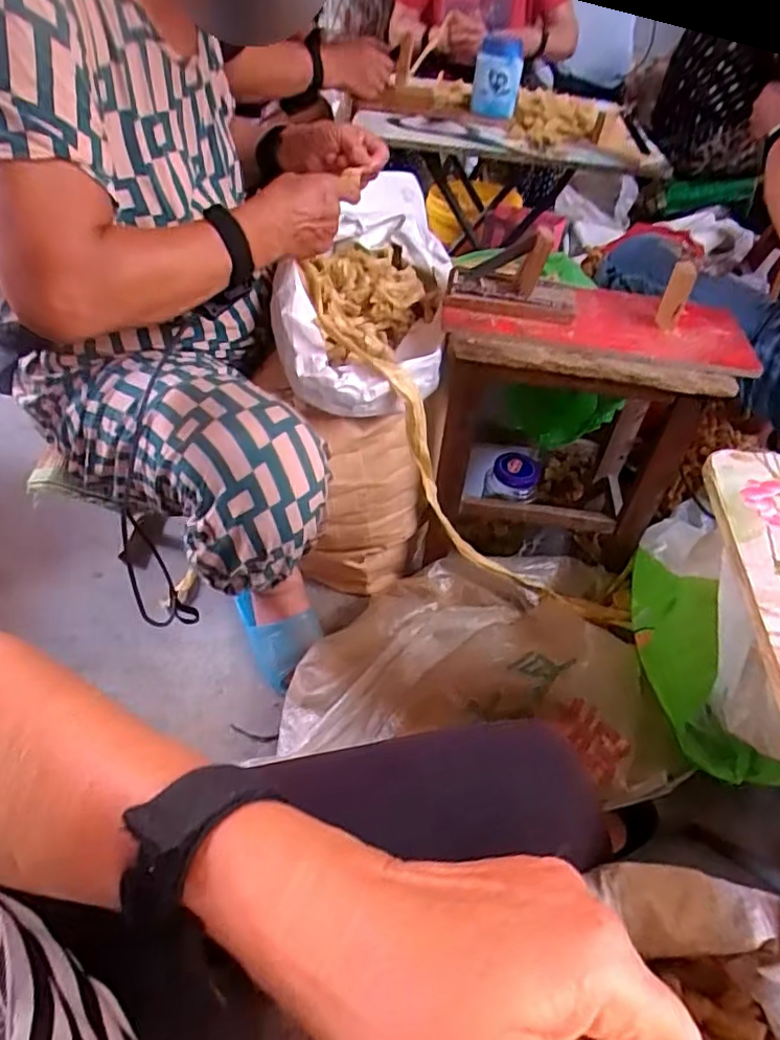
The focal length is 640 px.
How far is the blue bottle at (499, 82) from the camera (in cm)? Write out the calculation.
Endpoints: (504, 33), (490, 119)
True size ≈ 15.8 cm
Size in pixels = √((504 - 490)² + (119 - 33)²) = 87 px
Depth = focal length × true size / size in pixels = 640 × 15.8 / 87 = 116.2 cm
